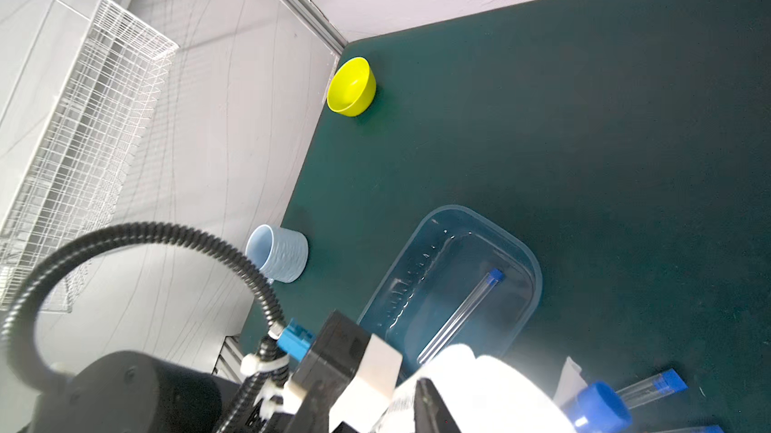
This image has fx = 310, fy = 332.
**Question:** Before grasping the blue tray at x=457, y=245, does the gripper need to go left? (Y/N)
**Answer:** N.

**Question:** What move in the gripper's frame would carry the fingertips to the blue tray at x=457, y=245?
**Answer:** Right: 128 millimeters / down: 129 millimeters / forward: 314 millimeters.

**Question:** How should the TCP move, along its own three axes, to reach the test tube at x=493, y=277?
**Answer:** Right: 160 millimeters / down: 139 millimeters / forward: 256 millimeters.

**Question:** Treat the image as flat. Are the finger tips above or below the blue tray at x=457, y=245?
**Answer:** Below.

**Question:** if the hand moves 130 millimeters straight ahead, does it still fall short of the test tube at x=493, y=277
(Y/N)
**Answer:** Y.

